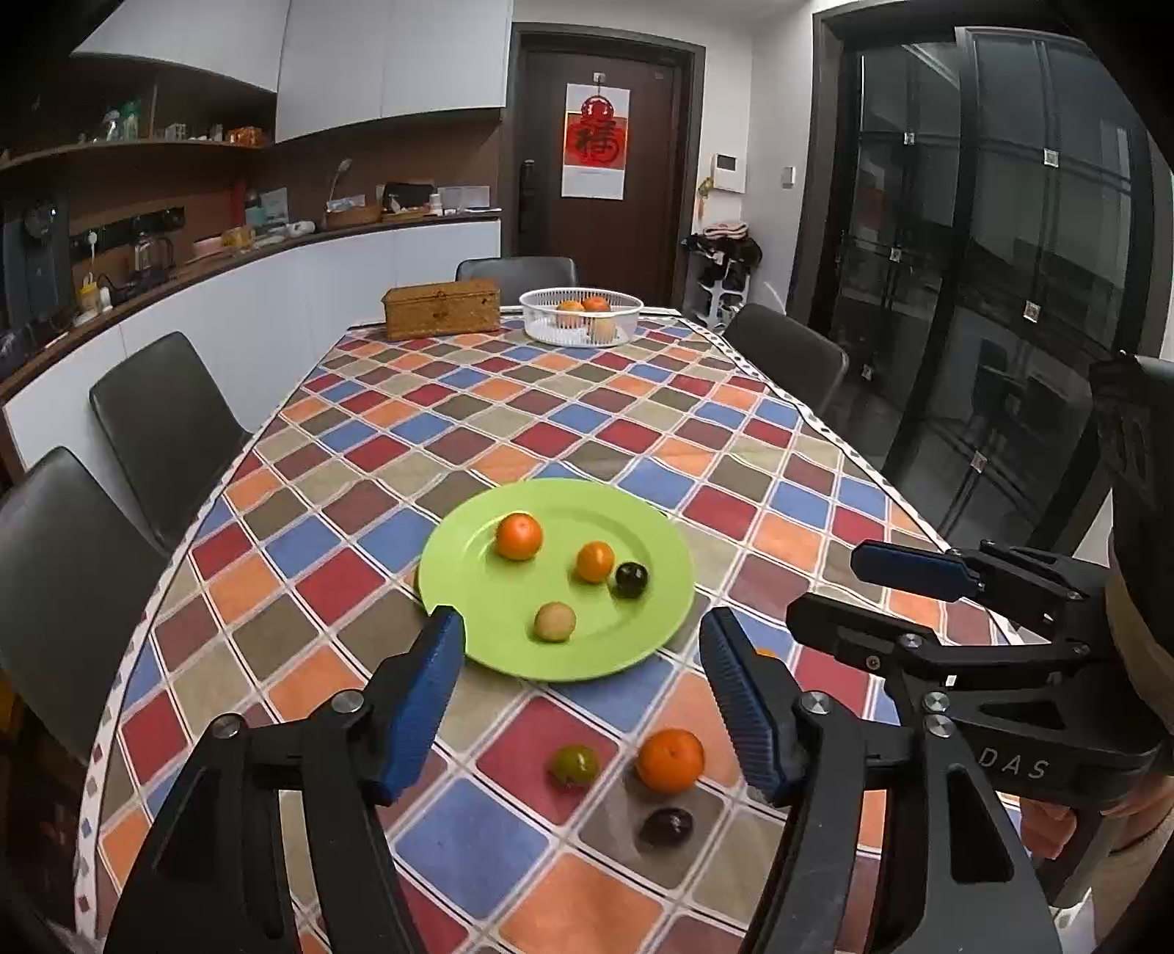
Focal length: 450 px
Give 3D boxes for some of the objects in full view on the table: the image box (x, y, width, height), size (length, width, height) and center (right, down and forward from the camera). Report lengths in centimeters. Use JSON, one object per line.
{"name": "green round fruit", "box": [547, 744, 53, 43], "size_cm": [2.4, 2.4, 2.3], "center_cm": [-0.7, 16.8, 22.0]}

